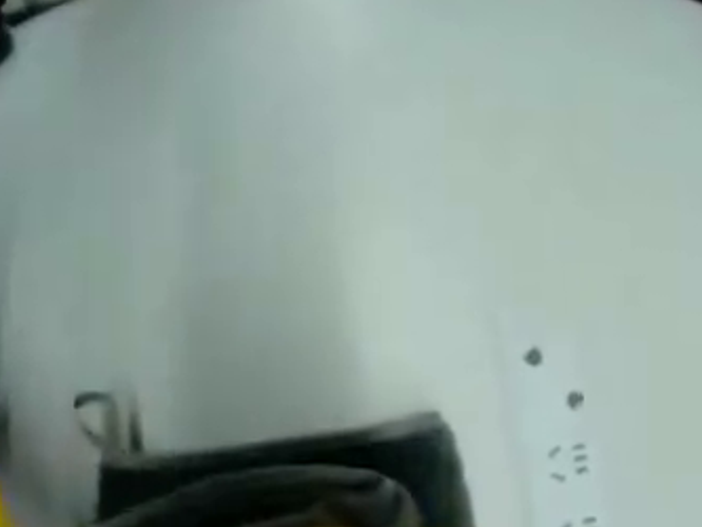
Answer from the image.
Q1. Please tell me the depth of the surface at 418,213 as seen from the camera. (Unit: millimetres) Roughly is fine.
A1. 262 mm

Q2. Please tell me the depth of the surface at 163,239 as seen from the camera. (Unit: millimetres) Roughly is fine.
A2. 256 mm

Q3. Please tell me the depth of the surface at 686,138 as seen from the camera. (Unit: millimetres) Roughly is fine.
A3. 307 mm

Q4. Please tell me the depth of the surface at 340,355 as seen from the camera. (Unit: millimetres) Roughly is fine.
A4. 226 mm

Q5. Please tell me the depth of the surface at 378,228 as seen from the camera. (Unit: millimetres) Roughly is fine.
A5. 257 mm

Q6. Please tell me the depth of the surface at 283,407 as seen from the camera. (Unit: millimetres) Roughly is fine.
A6. 214 mm

Q7. i need the depth for the surface at 213,407
(Unit: millimetres) Roughly is fine.
A7. 214 mm

